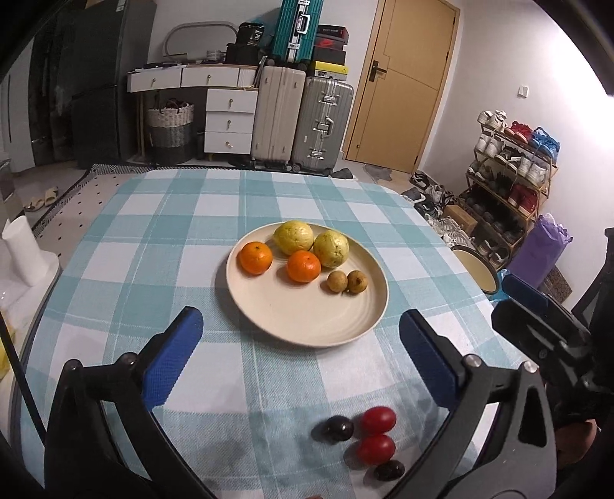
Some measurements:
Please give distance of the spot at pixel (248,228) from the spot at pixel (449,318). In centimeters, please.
40.0

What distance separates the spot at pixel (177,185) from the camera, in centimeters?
50.3

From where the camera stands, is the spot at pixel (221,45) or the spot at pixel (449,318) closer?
spot at pixel (449,318)

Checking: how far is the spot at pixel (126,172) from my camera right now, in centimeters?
157.7

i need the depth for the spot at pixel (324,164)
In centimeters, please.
201.6

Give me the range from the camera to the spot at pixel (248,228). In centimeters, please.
42.6

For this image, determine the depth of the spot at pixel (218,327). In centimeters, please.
26.3

